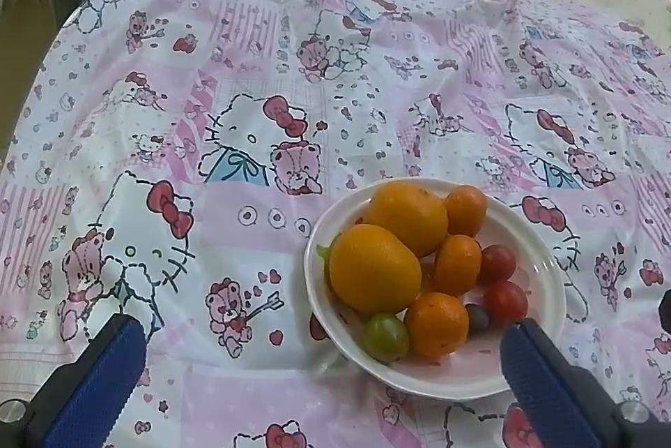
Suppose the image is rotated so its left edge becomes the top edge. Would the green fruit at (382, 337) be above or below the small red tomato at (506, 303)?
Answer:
above
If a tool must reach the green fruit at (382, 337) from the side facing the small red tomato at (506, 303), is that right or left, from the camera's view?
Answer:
right
